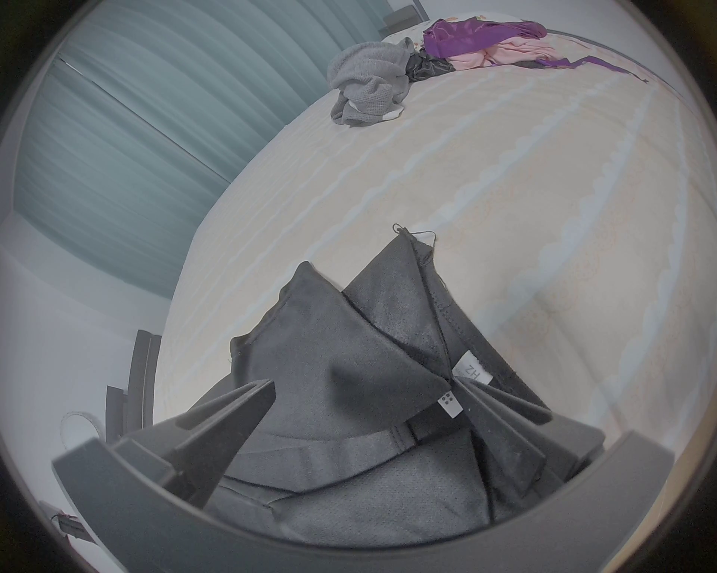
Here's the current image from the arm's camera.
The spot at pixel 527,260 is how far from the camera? 92 mm.
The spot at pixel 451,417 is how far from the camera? 79 mm.
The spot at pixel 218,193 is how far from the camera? 1220 mm.
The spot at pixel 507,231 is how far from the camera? 104 mm.
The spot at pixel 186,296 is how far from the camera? 496 mm.
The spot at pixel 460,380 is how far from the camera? 81 mm.
